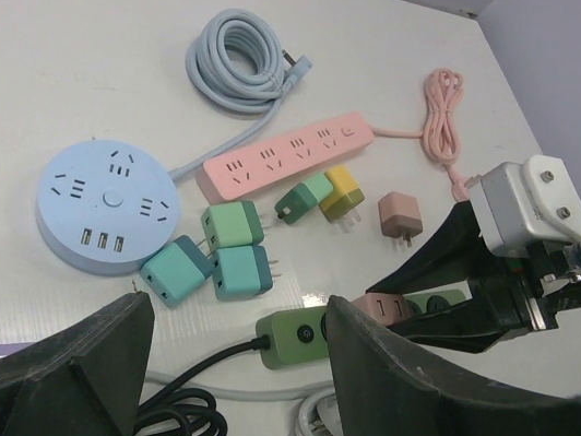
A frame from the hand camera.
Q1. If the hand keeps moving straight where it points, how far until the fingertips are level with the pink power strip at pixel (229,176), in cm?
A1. The pink power strip: 22.0 cm.

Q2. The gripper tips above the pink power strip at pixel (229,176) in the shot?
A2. No.

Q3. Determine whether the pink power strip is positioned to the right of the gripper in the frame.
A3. No

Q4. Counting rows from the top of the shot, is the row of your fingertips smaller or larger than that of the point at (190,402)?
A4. The row number is smaller for the fingertips.

